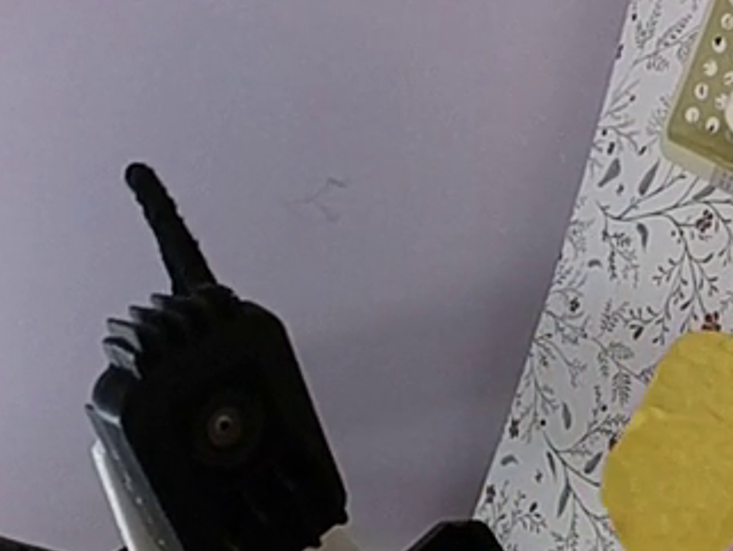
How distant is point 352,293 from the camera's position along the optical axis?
2.292ft

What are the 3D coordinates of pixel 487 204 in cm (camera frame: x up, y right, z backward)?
(6.6, 11.3, -71.9)

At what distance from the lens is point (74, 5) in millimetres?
618

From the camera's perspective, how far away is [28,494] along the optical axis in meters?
0.646

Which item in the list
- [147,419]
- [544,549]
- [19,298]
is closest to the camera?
[147,419]

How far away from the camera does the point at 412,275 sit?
70.9 cm

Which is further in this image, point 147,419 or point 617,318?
point 617,318

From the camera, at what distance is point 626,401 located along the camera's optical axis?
1.707 ft

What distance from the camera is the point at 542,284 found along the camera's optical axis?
29.17 inches

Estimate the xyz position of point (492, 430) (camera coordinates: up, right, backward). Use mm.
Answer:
(-151, 122, -743)

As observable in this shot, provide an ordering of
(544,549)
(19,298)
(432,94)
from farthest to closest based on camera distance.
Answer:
1. (432,94)
2. (19,298)
3. (544,549)

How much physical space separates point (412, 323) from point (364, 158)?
0.511 feet

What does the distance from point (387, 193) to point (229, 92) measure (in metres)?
0.166

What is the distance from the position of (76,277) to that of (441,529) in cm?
53.8

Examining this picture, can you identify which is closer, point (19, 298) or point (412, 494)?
point (19, 298)

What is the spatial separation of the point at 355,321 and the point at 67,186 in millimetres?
281

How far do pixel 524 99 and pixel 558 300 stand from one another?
0.647 ft

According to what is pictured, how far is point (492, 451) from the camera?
74.9cm

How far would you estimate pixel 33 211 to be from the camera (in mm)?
628

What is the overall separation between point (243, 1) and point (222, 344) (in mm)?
585

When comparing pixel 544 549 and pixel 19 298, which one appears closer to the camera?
pixel 544 549

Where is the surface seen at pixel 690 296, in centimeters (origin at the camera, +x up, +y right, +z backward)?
(-1.4, 21.4, -48.5)

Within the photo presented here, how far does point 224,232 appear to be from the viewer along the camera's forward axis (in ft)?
2.192
